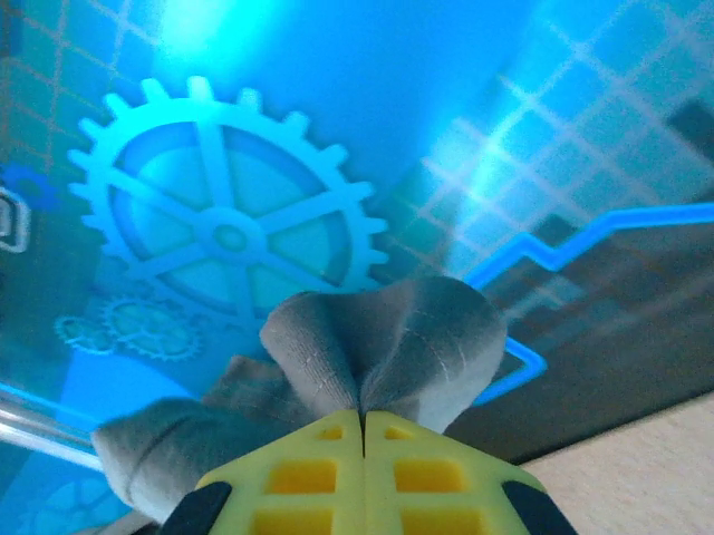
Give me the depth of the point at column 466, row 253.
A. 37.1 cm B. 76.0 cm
A.
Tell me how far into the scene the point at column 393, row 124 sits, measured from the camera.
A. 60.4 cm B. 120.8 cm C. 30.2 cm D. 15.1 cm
C.
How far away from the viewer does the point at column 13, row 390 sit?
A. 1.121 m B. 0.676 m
B.
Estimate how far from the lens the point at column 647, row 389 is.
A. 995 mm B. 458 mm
B.
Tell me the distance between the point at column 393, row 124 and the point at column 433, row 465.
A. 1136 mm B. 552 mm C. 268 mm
C.
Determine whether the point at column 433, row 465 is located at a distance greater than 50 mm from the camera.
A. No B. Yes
B.
